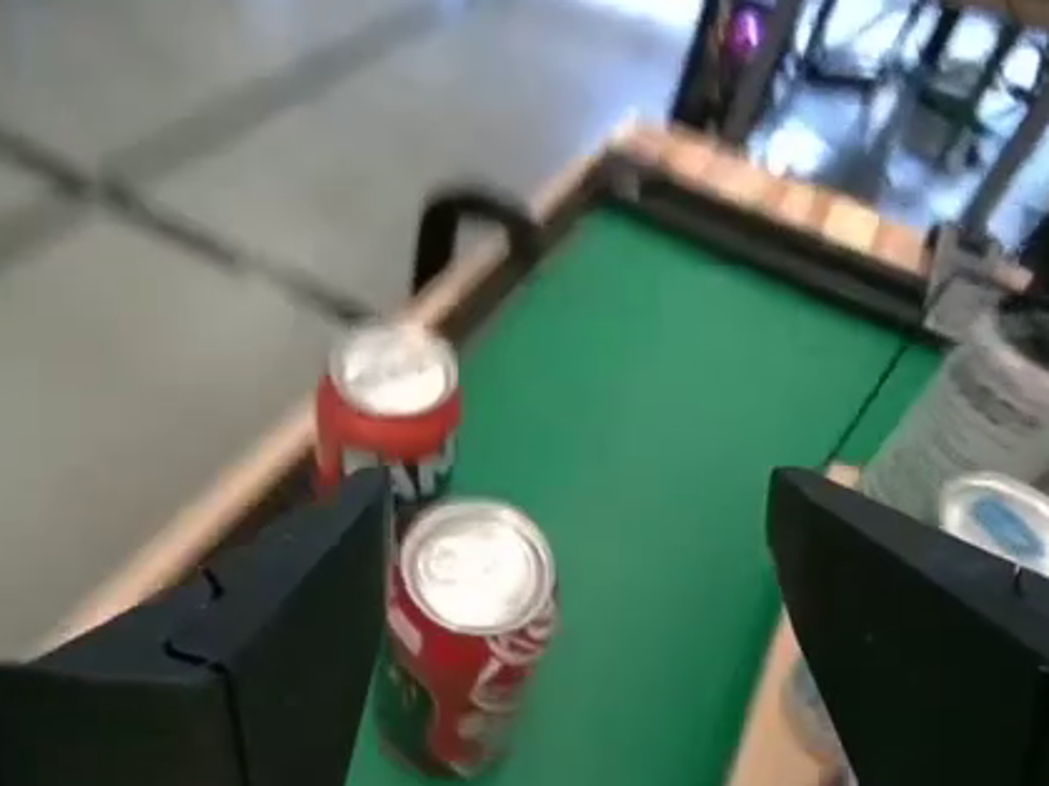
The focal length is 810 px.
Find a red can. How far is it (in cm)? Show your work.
Location: (389, 384)
Edges: (319, 425), (456, 425)
Apparent size = 456 - 319 = 137 px
True size ≈ 6.0 cm
Distance = focal length * true size / apparent size = 810 * 6.0 / 137 = 35.5 cm
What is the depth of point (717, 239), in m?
0.681
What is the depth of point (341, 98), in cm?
274.2
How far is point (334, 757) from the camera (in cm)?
8.1
